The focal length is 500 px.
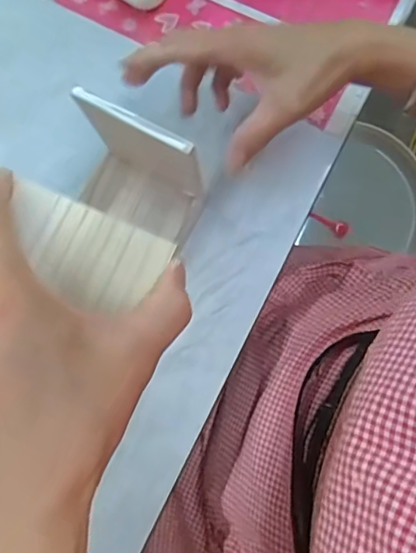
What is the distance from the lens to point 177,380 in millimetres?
409

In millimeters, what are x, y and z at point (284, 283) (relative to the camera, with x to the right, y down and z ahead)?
(74, 5, 485)

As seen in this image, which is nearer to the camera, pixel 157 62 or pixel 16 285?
pixel 16 285

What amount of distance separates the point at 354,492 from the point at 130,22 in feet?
1.399

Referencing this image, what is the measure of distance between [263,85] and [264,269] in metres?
0.150

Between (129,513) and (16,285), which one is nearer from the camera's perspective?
(16,285)

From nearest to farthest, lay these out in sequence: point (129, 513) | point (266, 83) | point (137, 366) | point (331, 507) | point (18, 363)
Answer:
point (18, 363) → point (137, 366) → point (331, 507) → point (266, 83) → point (129, 513)

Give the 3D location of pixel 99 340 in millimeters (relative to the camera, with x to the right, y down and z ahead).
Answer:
(-42, 24, 205)

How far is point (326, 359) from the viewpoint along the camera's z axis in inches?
15.77

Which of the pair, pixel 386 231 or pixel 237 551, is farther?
pixel 386 231

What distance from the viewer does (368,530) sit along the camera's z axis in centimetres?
21.0

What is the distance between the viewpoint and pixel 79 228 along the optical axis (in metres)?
0.245

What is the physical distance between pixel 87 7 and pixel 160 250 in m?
0.341

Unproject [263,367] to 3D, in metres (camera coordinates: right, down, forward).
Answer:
(0.049, 0.076, 0.448)

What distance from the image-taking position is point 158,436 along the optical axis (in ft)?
1.340

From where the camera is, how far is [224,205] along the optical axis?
0.417 metres

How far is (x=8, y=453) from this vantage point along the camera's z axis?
7.16 inches

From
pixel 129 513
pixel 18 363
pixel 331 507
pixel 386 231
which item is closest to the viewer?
pixel 18 363

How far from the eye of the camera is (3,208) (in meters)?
0.209

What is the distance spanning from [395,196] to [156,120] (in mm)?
769

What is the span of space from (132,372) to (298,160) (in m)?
0.277

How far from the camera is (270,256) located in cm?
41.4

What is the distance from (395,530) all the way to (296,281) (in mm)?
300
